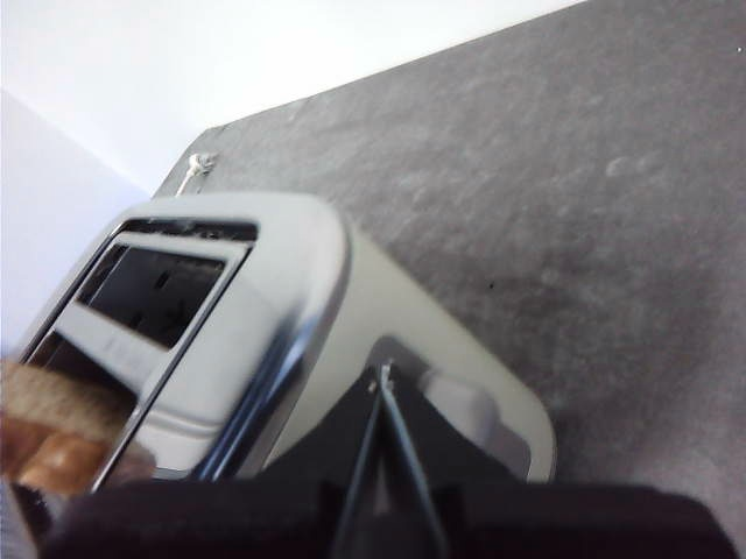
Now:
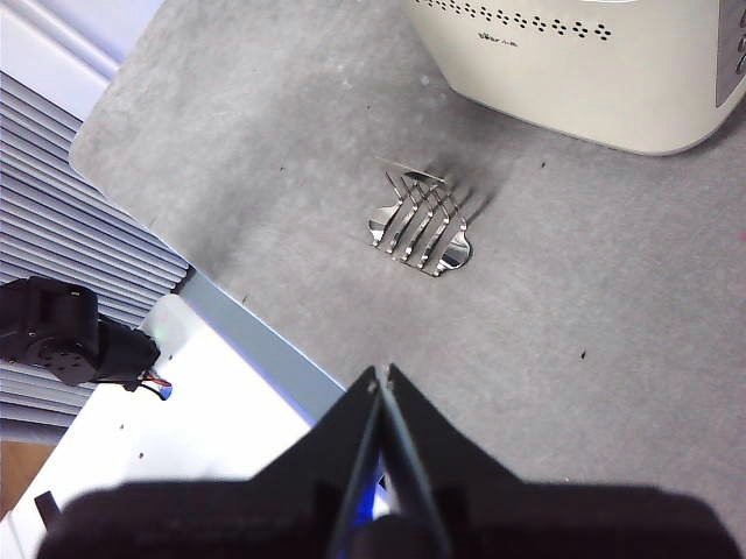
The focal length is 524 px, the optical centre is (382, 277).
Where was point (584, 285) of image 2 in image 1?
out of view
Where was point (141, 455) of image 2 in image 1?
out of view
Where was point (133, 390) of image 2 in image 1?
out of view
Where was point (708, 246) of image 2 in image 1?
out of view
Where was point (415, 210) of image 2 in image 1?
out of view
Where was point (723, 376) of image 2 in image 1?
out of view
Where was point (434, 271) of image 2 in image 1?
out of view
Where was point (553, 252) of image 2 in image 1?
out of view
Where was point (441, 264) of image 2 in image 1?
out of view
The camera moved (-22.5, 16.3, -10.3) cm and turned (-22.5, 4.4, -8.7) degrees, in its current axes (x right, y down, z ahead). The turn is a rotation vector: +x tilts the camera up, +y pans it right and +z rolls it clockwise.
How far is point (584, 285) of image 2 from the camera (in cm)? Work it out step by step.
Same point in image 1: out of view, so can't triangulate
Estimated depth ~ 39.5 cm
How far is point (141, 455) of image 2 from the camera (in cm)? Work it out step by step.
Same point in image 1: out of view, so can't triangulate
Estimated depth ~ 56.1 cm
